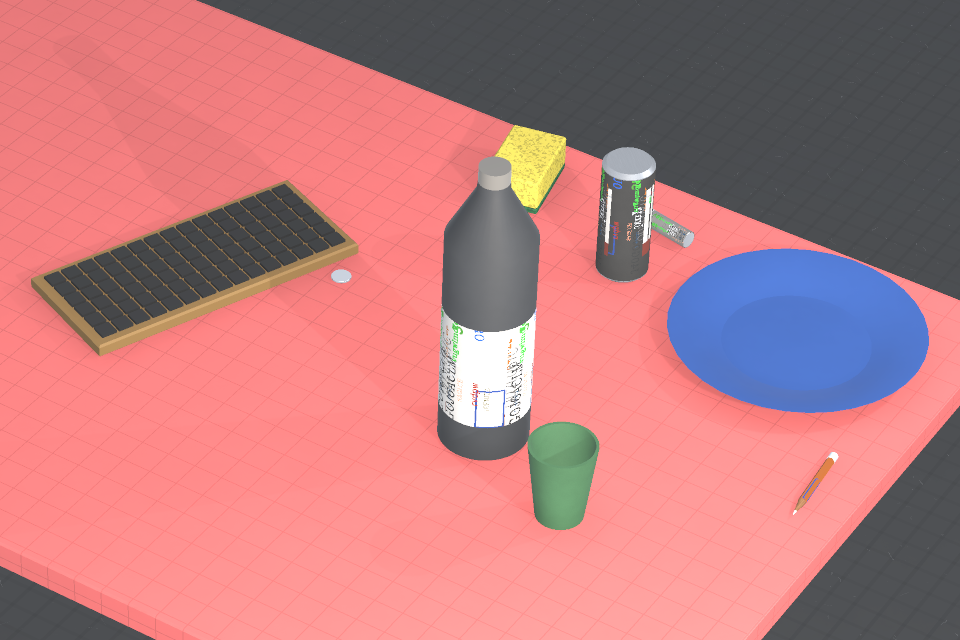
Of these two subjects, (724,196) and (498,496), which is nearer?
(498,496)

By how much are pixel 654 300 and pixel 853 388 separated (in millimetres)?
233

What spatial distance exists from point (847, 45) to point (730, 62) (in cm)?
17.8

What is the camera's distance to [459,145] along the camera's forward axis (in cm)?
409.1

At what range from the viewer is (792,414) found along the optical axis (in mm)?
3768

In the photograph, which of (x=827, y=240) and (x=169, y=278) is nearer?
(x=169, y=278)

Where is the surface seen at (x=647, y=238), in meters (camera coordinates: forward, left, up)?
(3.895, -0.166, 0.081)

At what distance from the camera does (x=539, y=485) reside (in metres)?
3.596

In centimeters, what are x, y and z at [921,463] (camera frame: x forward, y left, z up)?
(493.1, -55.3, -18.0)

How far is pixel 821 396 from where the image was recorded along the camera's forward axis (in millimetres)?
3776

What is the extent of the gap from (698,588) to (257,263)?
612 mm

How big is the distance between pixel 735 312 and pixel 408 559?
19.18 inches

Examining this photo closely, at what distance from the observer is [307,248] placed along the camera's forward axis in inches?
154.24

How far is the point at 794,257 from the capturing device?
3.930m

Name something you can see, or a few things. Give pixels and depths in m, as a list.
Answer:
- can (625,214): 3.861 m
- sponge (533,164): 4.004 m

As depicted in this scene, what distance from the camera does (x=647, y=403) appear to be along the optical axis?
3773 millimetres

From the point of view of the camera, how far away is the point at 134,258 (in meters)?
3.896

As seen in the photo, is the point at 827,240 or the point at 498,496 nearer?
the point at 498,496
